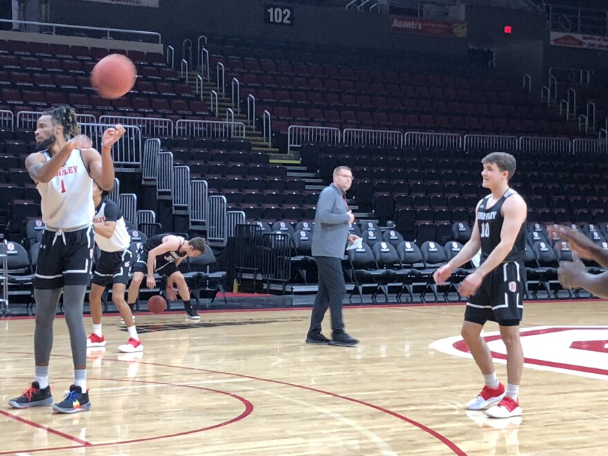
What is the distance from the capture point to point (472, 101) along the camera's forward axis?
2483 cm

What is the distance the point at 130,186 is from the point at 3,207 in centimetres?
343

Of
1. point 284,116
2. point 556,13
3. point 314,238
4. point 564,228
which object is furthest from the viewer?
point 556,13

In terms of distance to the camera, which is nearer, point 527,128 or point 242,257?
point 242,257

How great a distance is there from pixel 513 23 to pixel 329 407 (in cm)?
2417

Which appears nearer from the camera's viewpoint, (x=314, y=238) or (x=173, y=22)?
(x=314, y=238)

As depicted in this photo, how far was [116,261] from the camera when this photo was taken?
8.70m

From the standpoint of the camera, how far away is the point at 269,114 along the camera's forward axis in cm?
2095

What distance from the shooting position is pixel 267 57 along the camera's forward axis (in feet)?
81.7

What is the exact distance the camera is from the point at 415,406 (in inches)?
230

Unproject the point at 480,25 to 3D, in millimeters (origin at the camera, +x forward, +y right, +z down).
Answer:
(27766, 5577, -6407)

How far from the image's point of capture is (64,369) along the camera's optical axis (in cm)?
723

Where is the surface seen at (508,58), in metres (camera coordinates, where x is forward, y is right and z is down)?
(28.59, 6.64, -5.52)

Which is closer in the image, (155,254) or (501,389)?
(501,389)

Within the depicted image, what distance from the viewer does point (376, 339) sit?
377 inches

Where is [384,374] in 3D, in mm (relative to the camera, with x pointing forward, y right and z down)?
(7234, 663, 1203)

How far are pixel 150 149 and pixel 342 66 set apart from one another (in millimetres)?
9896

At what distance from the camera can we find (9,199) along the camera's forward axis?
14.2 metres

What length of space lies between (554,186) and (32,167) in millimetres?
15943

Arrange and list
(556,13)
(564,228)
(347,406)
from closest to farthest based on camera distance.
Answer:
1. (564,228)
2. (347,406)
3. (556,13)

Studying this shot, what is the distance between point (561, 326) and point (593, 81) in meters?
20.4

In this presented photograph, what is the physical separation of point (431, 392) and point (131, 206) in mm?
9594

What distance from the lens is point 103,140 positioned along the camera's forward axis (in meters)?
5.61
